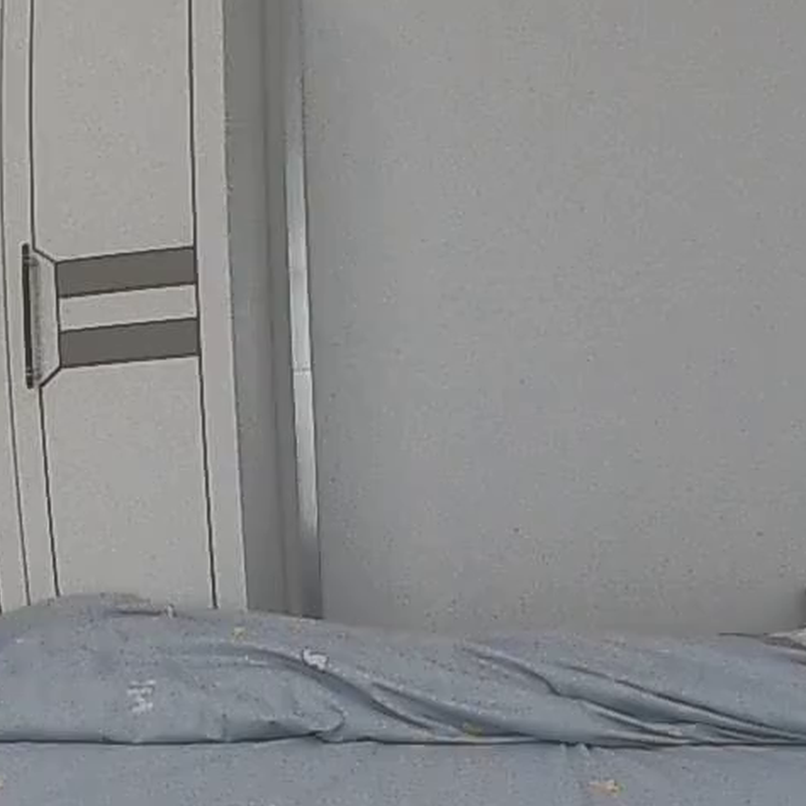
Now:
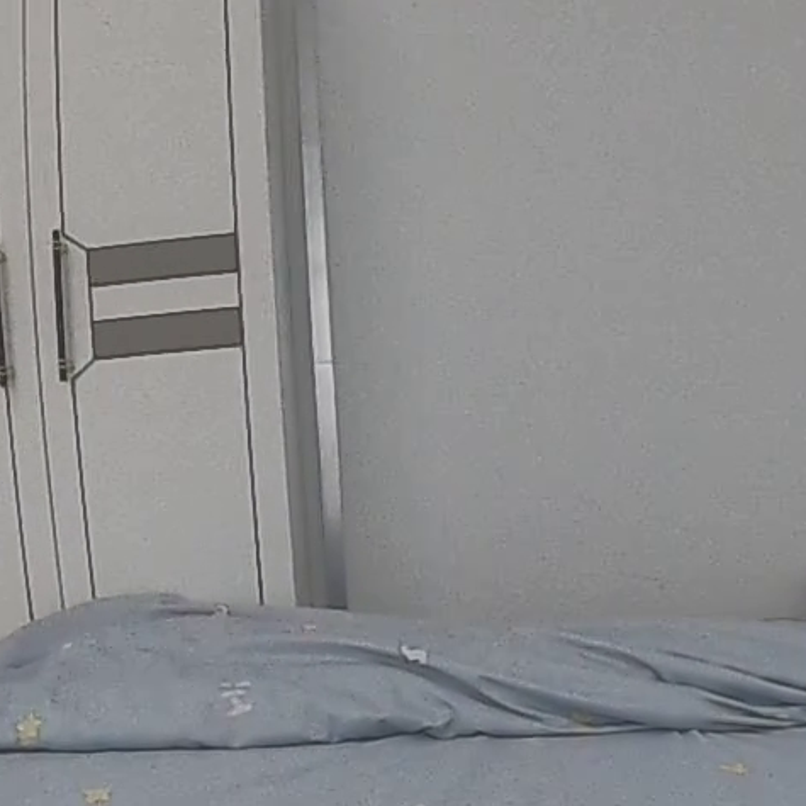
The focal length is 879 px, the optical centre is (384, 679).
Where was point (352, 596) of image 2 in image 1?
[325, 600]
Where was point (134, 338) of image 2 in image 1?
[99, 347]
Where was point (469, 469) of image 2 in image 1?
[446, 476]
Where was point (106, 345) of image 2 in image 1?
[71, 353]
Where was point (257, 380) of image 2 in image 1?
[212, 389]
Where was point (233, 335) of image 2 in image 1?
[191, 345]
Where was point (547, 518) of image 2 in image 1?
[524, 527]
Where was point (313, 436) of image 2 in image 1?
[291, 442]
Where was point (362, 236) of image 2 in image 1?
[344, 245]
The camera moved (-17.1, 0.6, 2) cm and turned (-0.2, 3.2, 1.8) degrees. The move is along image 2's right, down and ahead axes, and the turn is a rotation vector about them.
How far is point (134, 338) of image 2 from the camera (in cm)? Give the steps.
Match in image 1: (99, 347)
Lens distortion: too large to triangulate
Estimated depth ≈ 132.7 cm
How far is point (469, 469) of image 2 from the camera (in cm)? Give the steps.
Match in image 1: (446, 476)
Lens distortion: small
With the camera's turn undone = (446, 476) rotated by (0.2, -3.2, -1.8) degrees = (390, 472)
Parallax in x = 390 - 469 = -79 px
Pixels from centre = 390 - 384 = 6 px
Depth = (focal length * move right - pixels from centre * move ahead) / parallax = (879 * (-17.1) - 6 * 2) / (-79) = (-15030.9 - 12) / (-79) = -15042.9 / (-79) = 190.4 cm
